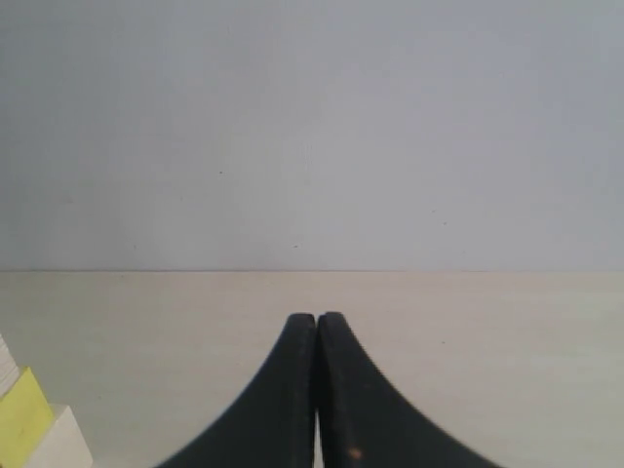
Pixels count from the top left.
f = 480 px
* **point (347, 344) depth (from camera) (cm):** 10
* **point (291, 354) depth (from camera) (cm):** 9
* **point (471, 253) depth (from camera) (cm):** 68
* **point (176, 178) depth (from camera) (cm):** 67
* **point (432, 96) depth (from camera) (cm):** 58
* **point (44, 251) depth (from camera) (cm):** 77
